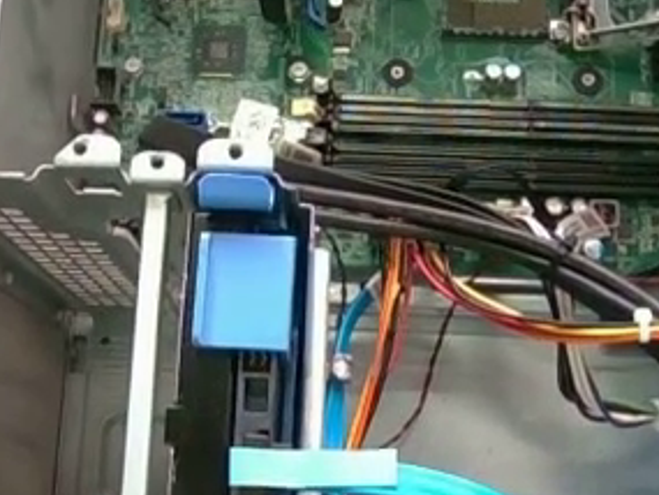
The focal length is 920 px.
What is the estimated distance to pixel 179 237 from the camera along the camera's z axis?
0.221 m

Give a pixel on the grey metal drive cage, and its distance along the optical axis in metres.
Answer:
[137,424], 0.200 metres

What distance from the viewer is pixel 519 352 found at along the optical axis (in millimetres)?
362

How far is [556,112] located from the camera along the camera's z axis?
0.365 meters

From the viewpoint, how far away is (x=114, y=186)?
0.222 m

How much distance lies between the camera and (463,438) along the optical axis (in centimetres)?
35.1

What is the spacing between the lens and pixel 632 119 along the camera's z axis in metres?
0.363

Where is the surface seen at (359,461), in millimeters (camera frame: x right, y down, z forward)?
(6, 44, 186)

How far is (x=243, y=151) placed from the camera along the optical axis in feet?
0.702

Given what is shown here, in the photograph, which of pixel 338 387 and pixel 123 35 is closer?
pixel 338 387

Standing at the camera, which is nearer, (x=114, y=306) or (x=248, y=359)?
(x=248, y=359)

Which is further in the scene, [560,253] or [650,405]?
[650,405]

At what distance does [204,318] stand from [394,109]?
0.184m

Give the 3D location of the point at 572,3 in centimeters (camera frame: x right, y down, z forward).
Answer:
(9.7, -9.6, 38.1)

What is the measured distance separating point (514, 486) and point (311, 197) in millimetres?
145

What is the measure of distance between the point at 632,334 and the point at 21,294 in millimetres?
191

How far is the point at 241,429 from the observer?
200mm

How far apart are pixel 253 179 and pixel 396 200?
0.308ft
